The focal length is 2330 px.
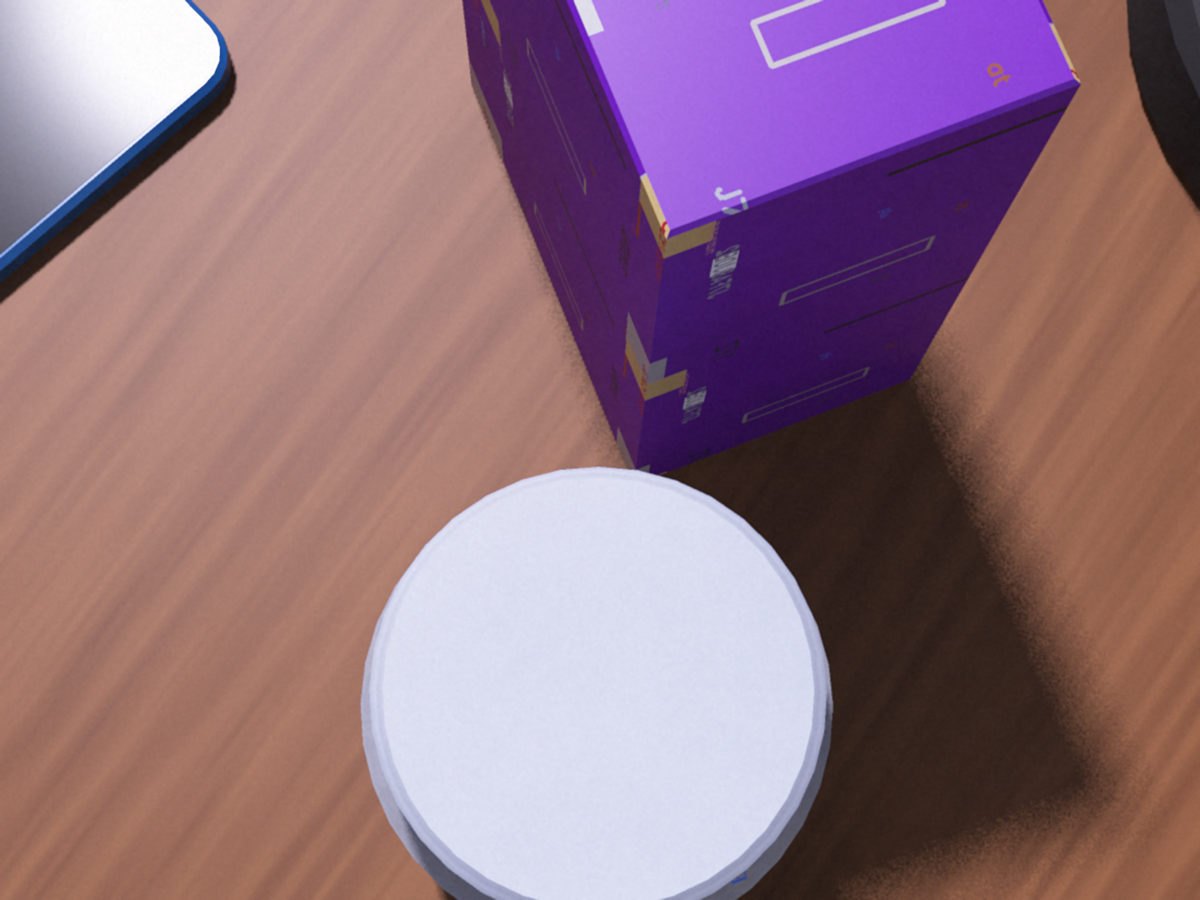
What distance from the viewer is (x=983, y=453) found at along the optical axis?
470 millimetres

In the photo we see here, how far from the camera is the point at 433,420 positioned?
0.470 meters

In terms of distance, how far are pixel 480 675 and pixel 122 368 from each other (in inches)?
6.68

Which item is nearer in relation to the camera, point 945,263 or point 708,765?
point 708,765

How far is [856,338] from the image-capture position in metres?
0.414

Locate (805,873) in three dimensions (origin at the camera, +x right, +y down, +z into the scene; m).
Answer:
(0.040, 0.082, 0.451)

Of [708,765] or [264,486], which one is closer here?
[708,765]

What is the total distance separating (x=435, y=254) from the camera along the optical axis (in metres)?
0.477

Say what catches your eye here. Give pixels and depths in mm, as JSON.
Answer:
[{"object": "jar", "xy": [596, 696], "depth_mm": 329}]

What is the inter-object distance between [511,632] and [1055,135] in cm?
20.9

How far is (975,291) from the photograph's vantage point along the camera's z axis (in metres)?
0.477

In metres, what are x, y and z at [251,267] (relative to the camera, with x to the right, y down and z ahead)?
(-0.071, -0.037, 0.476)

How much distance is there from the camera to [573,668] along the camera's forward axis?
1.081 ft

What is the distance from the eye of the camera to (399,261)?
0.477 meters

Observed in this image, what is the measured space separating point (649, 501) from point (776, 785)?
0.145ft

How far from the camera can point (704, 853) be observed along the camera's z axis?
32.4 centimetres

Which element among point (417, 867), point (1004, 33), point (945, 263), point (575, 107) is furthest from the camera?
point (417, 867)

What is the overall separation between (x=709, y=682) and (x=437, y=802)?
0.137ft
